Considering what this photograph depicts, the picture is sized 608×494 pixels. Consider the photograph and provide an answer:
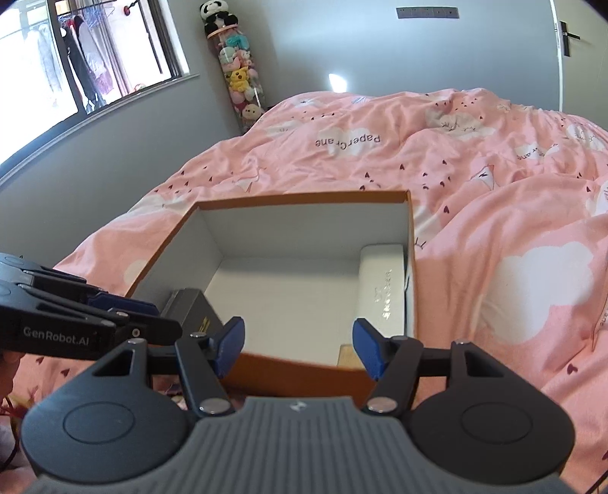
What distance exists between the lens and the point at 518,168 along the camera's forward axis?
0.454 metres

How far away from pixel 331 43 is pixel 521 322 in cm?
224.4

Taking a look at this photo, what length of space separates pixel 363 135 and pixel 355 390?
0.649 meters

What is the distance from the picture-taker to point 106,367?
65mm

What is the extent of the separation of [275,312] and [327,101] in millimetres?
1104

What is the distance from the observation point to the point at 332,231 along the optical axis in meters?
0.380

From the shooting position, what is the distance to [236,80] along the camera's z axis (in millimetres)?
1944

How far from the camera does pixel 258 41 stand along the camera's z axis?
6.078 feet

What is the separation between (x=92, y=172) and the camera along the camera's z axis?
123.1 centimetres

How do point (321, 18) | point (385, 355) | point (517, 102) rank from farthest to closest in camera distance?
point (321, 18)
point (517, 102)
point (385, 355)

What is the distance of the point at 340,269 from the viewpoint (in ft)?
1.314

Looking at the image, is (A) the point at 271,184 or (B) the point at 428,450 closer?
(B) the point at 428,450

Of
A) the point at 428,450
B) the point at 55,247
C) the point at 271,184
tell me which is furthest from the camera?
the point at 55,247

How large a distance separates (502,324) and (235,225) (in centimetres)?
36.8

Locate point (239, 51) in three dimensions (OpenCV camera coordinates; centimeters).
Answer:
(-47.6, -162.8, 180.2)

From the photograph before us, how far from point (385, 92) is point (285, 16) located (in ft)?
3.299

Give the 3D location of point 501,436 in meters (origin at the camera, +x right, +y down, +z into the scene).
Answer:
(0.040, 0.036, 0.037)

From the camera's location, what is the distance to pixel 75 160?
1.118m

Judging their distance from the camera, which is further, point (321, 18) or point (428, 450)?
point (321, 18)

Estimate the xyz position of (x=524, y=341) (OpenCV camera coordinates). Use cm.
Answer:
(19.3, 7.3, 17.9)

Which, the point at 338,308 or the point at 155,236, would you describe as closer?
the point at 338,308

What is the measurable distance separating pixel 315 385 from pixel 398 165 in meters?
0.502

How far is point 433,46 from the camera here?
141.7cm
